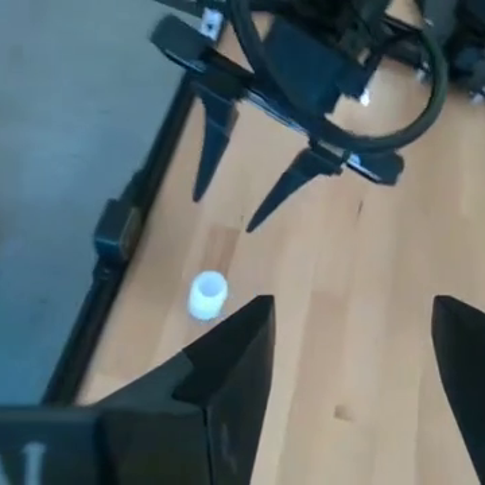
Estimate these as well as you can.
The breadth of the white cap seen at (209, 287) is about 0.03 metres.
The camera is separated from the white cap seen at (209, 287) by 0.39 metres.
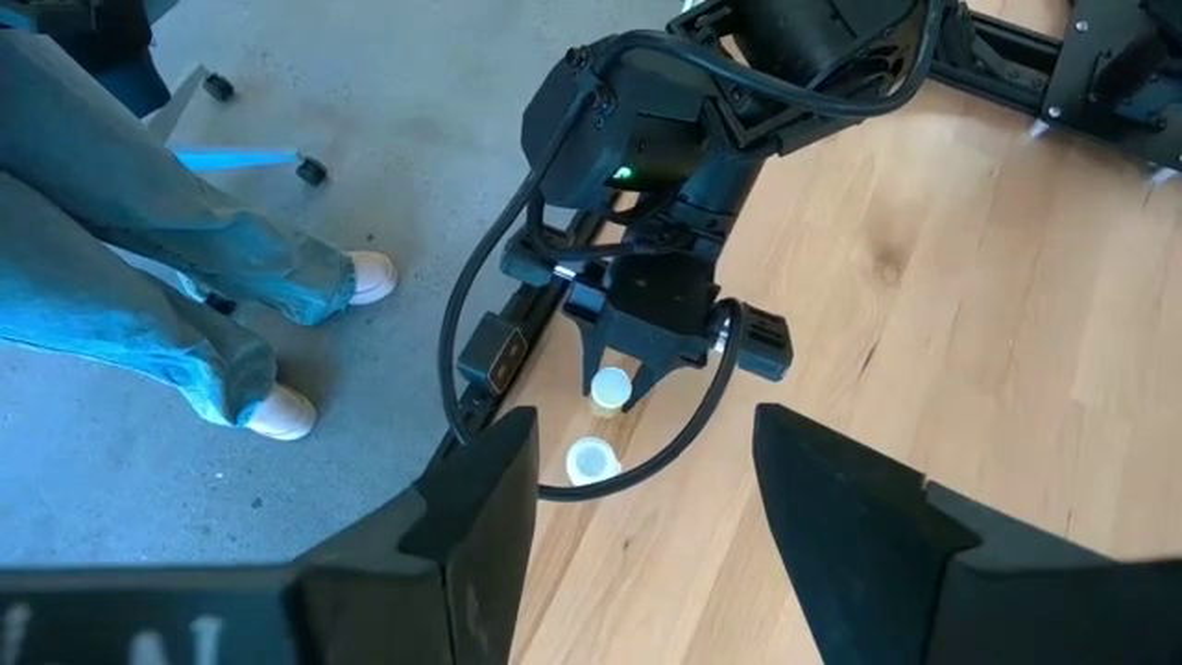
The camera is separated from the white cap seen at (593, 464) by 0.38 metres.
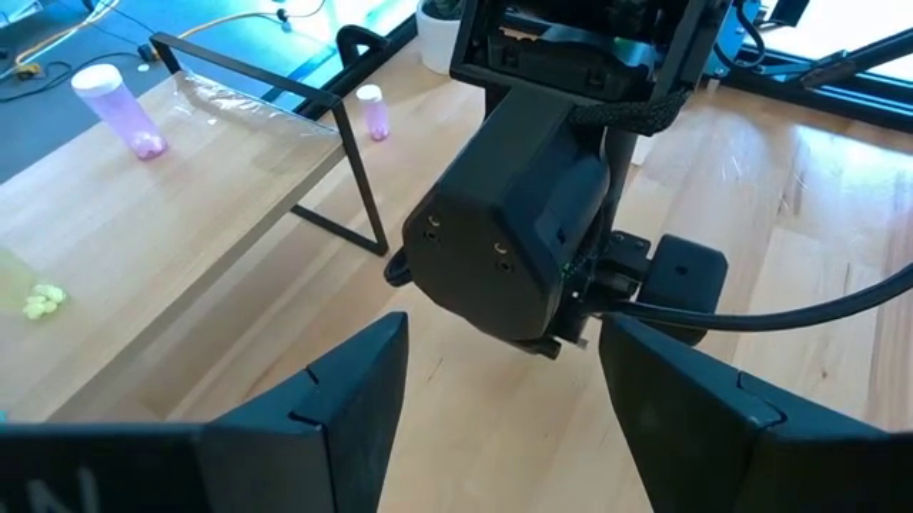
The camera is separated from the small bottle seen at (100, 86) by 0.29 metres.
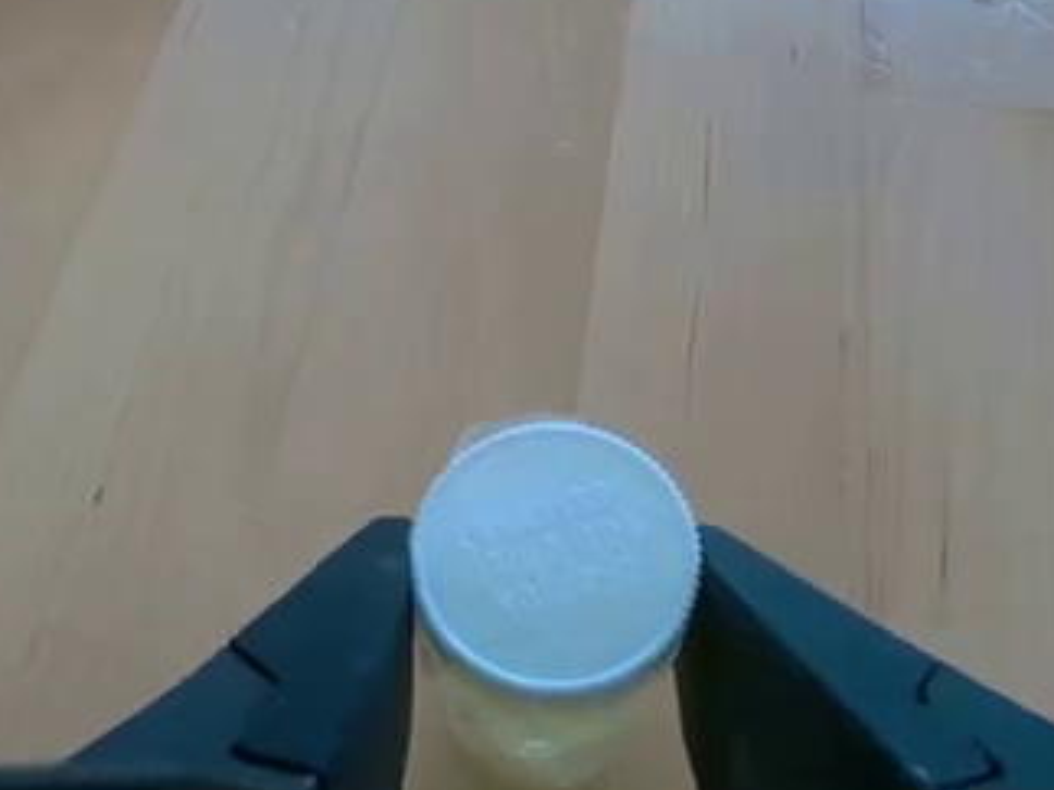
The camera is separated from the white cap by 0.10 metres.
